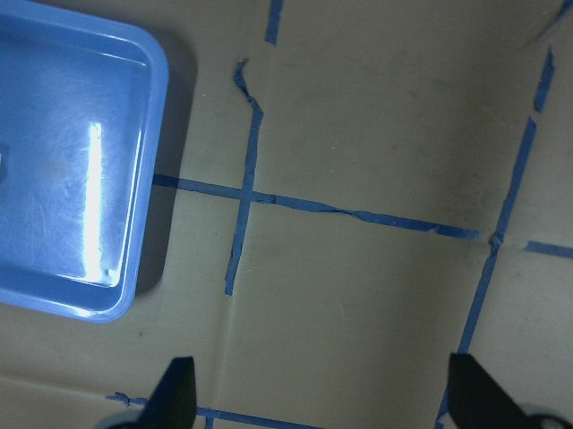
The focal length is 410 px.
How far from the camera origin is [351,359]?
42.0 centimetres

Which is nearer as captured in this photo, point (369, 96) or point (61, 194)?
point (369, 96)

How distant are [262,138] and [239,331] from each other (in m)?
0.194

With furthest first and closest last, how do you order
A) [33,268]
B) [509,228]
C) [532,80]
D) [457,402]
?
[33,268]
[509,228]
[532,80]
[457,402]

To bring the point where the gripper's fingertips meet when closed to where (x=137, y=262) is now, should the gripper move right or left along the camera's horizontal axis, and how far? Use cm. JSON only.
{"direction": "left", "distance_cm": 14.9}

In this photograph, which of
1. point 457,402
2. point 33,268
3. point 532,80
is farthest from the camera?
point 33,268

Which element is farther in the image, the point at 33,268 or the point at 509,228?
the point at 33,268

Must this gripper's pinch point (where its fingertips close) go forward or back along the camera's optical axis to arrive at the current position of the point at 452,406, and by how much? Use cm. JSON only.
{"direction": "back", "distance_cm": 1.8}

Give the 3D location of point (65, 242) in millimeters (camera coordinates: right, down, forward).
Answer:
(-220, 30, 402)

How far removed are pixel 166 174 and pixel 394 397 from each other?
0.321m

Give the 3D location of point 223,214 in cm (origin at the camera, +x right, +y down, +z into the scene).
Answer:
(-6.5, 0.3, 39.1)

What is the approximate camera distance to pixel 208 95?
1.205ft

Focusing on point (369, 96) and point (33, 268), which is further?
point (33, 268)

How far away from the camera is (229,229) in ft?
1.292

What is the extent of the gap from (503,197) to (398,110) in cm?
12.6

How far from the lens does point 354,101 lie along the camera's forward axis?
36.4 centimetres

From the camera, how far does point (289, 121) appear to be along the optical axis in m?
0.370

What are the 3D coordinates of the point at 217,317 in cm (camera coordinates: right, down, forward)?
(-7.5, 10.7, 41.4)

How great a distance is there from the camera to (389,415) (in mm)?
432

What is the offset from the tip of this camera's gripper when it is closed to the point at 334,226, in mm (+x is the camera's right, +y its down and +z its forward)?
(29, -46, 230)

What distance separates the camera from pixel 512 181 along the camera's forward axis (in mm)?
375

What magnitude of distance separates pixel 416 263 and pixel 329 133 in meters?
0.149

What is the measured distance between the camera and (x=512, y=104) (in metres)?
0.360

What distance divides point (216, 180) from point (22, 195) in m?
0.188

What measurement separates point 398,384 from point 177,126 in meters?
0.336

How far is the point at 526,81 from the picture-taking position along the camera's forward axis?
356 mm

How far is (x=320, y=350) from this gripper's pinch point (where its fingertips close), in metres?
0.272
